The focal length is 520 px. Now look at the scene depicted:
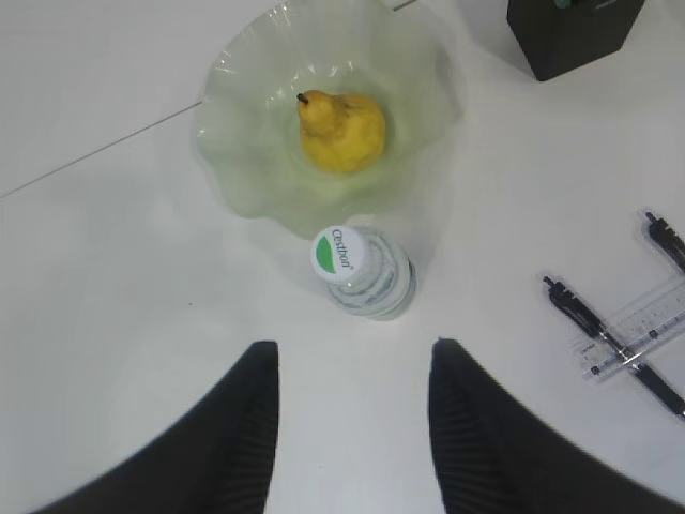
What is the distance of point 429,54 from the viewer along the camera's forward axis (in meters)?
0.435

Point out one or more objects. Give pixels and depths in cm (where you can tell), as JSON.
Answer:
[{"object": "pear", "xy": [341, 129], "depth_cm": 41.7}, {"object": "plate", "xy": [241, 162], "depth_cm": 47.1}, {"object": "upright water bottle", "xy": [365, 272]}]

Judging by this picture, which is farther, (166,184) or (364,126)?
(166,184)

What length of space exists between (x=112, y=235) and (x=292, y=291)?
196 millimetres

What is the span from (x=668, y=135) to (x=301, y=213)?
30.7 cm

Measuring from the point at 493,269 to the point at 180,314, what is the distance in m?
0.283

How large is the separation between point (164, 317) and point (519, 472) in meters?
0.462

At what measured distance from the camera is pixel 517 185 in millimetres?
443

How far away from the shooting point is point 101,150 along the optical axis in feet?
1.798

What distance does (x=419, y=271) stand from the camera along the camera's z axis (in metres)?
0.446

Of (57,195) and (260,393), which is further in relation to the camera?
(57,195)

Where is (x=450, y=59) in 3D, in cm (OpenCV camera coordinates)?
(9.7, -16.4, 48.0)

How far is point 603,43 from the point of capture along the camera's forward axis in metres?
0.423

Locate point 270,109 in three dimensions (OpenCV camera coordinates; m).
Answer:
(-0.069, -0.124, 0.502)

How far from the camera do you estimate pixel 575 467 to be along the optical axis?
72mm

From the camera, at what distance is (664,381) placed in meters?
0.382

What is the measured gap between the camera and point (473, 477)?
0.285ft

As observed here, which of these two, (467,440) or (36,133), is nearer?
(467,440)
